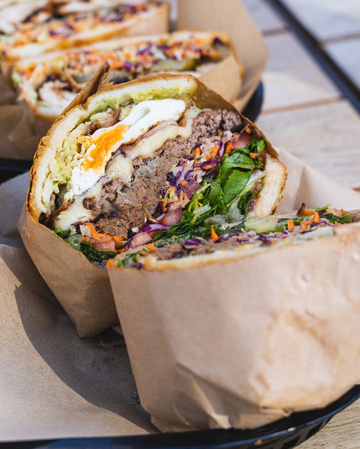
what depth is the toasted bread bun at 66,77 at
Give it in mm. 477 millimeters
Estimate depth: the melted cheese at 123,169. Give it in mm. 340 millimeters
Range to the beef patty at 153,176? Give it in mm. 345 millimeters
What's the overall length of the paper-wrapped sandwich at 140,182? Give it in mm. 116 millimeters
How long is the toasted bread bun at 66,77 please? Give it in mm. 141 millimeters
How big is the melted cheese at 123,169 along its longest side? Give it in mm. 84 millimeters
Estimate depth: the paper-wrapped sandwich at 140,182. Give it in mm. 342 millimeters
